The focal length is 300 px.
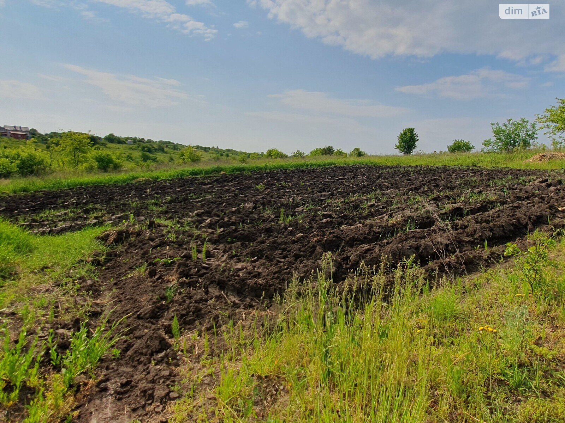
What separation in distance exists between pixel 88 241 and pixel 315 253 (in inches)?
161

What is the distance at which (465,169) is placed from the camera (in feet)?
55.2

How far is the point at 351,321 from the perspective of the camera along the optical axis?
2955 mm

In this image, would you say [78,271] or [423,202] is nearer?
[78,271]

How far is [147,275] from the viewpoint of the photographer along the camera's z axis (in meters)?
4.26

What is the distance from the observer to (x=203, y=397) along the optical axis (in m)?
2.23

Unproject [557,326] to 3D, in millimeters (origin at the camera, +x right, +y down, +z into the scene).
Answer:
(2571, 1078, 2820)

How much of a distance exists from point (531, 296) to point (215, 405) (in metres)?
3.36

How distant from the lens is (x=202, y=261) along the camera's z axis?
185 inches

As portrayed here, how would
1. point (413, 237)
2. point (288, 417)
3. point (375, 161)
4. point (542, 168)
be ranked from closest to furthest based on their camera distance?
point (288, 417) → point (413, 237) → point (542, 168) → point (375, 161)

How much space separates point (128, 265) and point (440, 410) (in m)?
4.35

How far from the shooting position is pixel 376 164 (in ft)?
83.2

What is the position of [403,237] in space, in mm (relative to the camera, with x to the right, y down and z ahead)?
(2157, 457, 5379)

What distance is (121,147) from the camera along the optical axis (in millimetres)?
63469

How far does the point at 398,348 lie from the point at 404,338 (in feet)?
0.53

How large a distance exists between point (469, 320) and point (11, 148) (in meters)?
26.6

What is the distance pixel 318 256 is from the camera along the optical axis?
4.65 metres

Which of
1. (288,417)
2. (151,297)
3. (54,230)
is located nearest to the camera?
(288,417)

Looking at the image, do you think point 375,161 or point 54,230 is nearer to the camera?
point 54,230

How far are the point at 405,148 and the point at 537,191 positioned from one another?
199ft

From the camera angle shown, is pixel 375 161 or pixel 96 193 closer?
pixel 96 193

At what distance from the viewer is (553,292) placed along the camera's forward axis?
3.21 m

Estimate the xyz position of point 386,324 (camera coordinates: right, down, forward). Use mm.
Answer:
(923, 1001, 2668)
